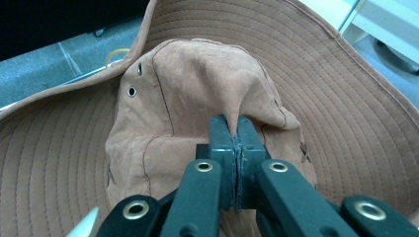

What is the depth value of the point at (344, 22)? About 1.267m
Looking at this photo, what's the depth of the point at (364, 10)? About 1.183m
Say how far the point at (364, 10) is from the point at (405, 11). About 0.185m
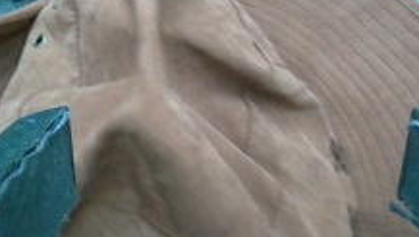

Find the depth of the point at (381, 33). About 0.264m
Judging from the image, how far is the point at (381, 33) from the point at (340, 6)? About 0.032m
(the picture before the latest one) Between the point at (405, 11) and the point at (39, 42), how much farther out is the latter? About 0.160m
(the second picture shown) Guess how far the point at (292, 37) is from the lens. About 0.285m
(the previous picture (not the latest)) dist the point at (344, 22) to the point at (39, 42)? About 1.770m
